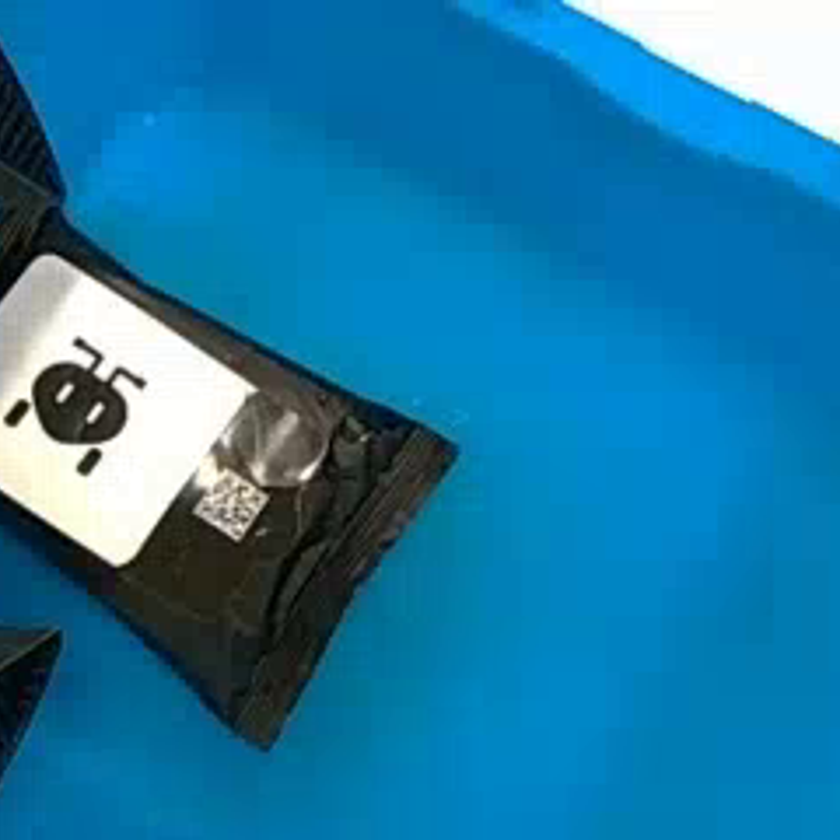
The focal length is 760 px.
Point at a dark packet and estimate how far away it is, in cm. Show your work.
Pixel: (211, 481)
Edge pixels: (63, 569), (222, 330)
Apparent size = sqrt((222 - 63)**2 + (569 - 330)**2) = 287 px
Physical size ~ 7.2 cm
Distance = focal length * physical size / apparent size = 760 * 7.2 / 287 = 19.1 cm
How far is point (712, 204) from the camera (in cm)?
17.0
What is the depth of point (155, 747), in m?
0.198
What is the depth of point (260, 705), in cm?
18.7
